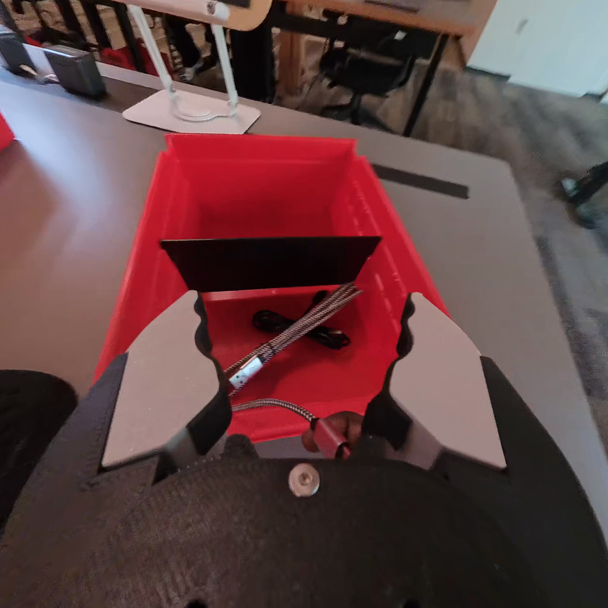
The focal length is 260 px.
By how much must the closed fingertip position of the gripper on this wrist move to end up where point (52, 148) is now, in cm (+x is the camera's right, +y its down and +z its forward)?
(-39.9, -23.8, 25.9)

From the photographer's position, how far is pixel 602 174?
1.626m

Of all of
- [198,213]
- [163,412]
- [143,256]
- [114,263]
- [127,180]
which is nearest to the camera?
[163,412]

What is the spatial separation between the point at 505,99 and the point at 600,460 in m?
4.161

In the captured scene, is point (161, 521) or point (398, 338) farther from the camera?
point (398, 338)

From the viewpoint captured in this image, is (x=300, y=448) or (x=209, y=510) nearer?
(x=209, y=510)

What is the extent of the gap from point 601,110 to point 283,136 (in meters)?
4.905

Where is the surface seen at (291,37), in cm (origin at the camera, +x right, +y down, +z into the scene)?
(-9.8, -213.0, 204.1)

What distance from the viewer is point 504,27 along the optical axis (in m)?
2.962

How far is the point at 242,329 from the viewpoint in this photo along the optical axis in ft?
0.862

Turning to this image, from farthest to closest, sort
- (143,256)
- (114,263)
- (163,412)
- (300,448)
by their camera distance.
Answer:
(114,263)
(300,448)
(143,256)
(163,412)

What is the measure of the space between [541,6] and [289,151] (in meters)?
4.720

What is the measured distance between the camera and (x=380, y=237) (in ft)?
0.797

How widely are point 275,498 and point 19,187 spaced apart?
52.3 cm

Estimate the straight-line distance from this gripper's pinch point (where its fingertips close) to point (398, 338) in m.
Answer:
0.122

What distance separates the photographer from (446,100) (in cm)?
271.0

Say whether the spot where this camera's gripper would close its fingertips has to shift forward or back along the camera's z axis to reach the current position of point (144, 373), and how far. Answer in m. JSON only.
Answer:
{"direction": "back", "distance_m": 0.068}

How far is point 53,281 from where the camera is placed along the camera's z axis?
0.274 metres

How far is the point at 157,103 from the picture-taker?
0.514 meters

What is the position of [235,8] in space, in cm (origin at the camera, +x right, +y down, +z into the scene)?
(-9.4, -40.6, 35.0)

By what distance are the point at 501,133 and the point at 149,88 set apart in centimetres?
305.0

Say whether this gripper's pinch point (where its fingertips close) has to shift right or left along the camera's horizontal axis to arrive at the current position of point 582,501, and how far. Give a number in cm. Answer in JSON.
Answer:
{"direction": "right", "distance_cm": 5.6}

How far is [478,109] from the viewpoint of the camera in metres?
2.639

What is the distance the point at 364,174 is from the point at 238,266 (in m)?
0.170

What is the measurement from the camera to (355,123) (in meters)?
1.888

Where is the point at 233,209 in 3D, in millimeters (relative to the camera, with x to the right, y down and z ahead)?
(-94, -127, 341)

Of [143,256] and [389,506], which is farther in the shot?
[143,256]
